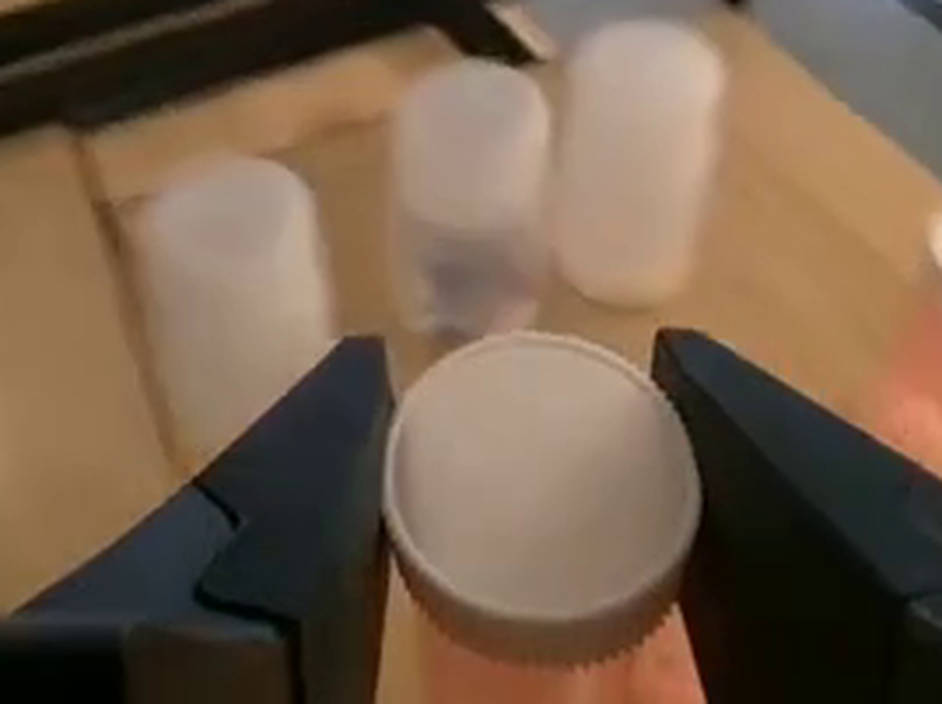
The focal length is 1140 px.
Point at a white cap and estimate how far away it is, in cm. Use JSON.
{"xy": [541, 474], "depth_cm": 9.0}
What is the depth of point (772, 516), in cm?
7.5
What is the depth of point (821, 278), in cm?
27.6
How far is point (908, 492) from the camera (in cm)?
7.3
